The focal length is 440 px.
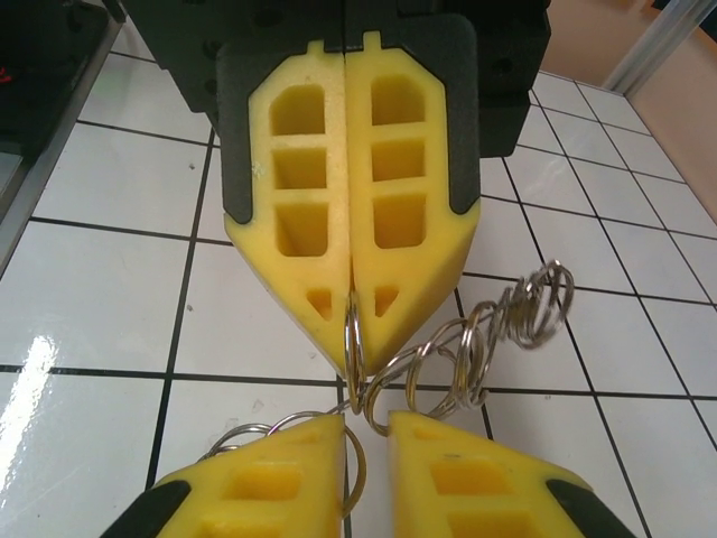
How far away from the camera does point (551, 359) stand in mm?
341

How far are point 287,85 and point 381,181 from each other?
0.087 feet

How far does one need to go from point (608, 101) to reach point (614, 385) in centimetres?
51.7

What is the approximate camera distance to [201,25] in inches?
3.99

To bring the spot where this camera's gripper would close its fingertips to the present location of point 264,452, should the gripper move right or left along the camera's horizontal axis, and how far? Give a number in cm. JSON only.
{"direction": "left", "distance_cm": 1.8}

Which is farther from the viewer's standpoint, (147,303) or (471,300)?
(471,300)

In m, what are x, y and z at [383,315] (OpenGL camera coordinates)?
(0.005, -0.008, -0.084)

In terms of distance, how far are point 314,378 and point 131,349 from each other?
10.7 centimetres

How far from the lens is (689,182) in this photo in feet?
1.963

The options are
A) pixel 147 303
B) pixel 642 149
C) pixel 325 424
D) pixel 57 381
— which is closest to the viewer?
pixel 325 424

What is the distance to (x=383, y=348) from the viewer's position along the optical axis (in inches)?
3.33

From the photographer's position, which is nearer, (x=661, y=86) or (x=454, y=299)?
(x=454, y=299)

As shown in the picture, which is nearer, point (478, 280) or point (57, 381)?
point (57, 381)

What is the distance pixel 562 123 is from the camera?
1.908 ft

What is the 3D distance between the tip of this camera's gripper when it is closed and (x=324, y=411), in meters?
0.178

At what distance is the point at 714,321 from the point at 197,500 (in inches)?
20.74

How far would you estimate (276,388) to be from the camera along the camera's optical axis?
0.262m

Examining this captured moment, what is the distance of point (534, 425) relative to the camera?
302 millimetres

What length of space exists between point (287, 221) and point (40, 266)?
245 millimetres

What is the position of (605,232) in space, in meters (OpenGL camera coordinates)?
(0.263, 0.044, -0.467)

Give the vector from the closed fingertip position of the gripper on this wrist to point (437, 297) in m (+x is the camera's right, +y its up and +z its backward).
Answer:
(0.014, 0.030, 0.002)

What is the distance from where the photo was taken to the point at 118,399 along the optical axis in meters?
0.233

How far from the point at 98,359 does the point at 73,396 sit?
0.073ft

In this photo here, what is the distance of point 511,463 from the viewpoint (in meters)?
0.068

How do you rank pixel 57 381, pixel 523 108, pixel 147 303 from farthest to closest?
pixel 147 303 > pixel 57 381 > pixel 523 108

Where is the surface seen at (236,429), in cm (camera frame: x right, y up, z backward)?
(-6.7, -8.6, -24.2)

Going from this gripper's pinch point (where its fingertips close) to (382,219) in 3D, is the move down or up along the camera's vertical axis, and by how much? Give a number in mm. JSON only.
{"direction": "up", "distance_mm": 45}
